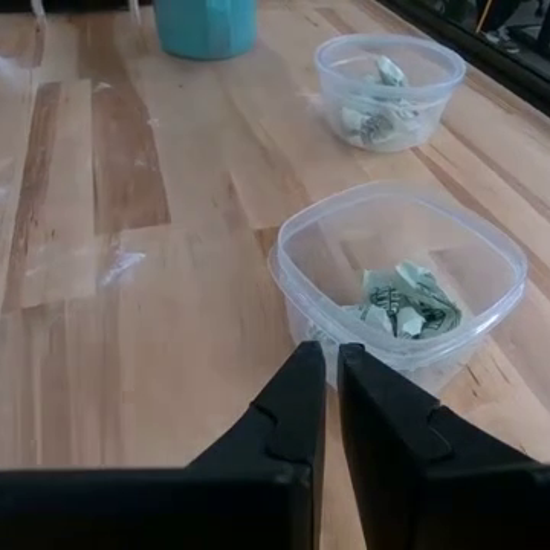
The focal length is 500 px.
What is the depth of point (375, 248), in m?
0.280
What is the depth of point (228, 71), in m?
0.463
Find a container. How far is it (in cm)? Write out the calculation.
Position in the image: (405, 107)
Edge pixels: (321, 93), (452, 93)
Span in the image = 452 - 321 = 131 px
Actual span ≈ 8.9 cm
Depth = focal length × actual span / span in the image = 500 × 8.9 / 131 = 34.0 cm
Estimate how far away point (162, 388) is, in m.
0.208
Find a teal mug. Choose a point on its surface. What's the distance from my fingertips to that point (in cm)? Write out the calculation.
Where the fingertips would meet: pixel (337, 361), depth ≈ 10.9 cm
Teal mug: pixel (208, 28), depth ≈ 45.4 cm
Ahead = object depth - fingertip depth = 45.4 - 10.9 = 34.5 cm
Right of the fingertips ≈ -8.5 cm
Down from the fingertips ≈ -24.8 cm
Distance = √(ahead² + right² + down²) = √(34.5² + (-8.5)² + (-24.8)²) = 43.3 cm
